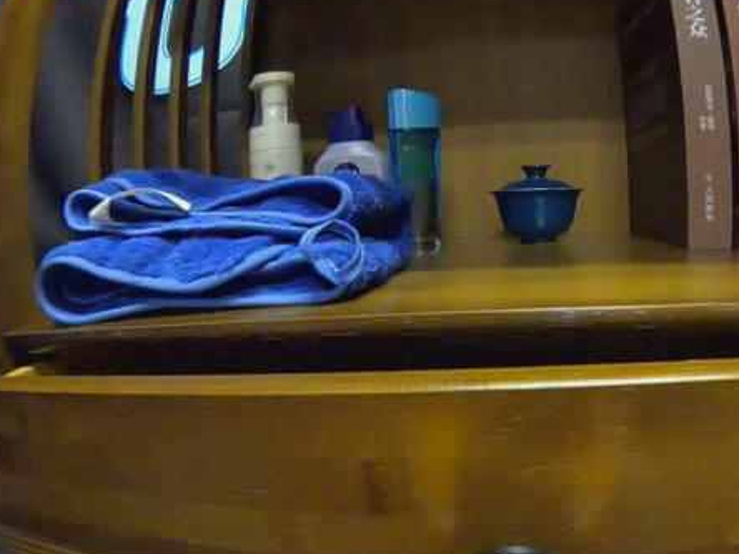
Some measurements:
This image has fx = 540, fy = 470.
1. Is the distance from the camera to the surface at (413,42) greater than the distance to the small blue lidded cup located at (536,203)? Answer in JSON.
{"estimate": true}
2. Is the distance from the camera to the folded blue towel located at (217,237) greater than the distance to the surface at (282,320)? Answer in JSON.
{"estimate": true}
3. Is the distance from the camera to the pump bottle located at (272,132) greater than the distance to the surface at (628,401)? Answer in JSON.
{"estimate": true}
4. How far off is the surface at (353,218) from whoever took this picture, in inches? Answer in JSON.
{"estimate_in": 10.2}
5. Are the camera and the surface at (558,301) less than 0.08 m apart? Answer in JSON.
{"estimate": false}
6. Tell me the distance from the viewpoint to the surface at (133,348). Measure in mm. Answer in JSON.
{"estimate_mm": 227}
